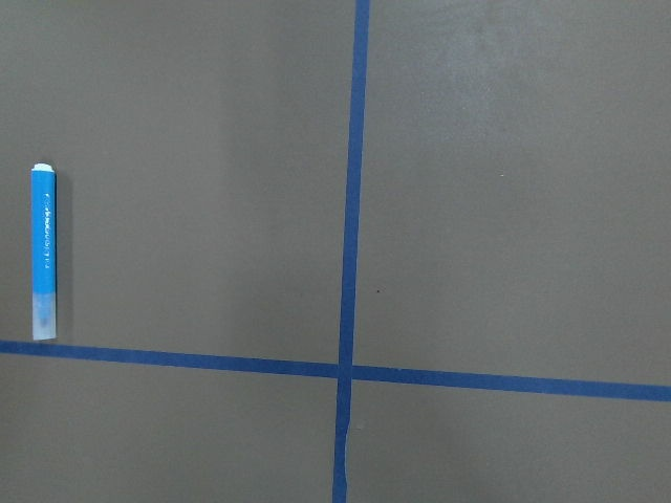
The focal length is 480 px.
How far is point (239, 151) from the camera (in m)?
0.354
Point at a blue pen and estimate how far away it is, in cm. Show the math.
Position in the image: (43, 177)
Endpoints: (44, 163), (44, 340)
Span in the image = 340 − 163 = 177 px
Actual span ≈ 13.4 cm
Depth = focal length × actual span ÷ span in the image = 480 × 13.4 ÷ 177 = 36.3 cm
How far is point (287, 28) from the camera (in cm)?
35.1
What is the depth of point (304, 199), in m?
0.347
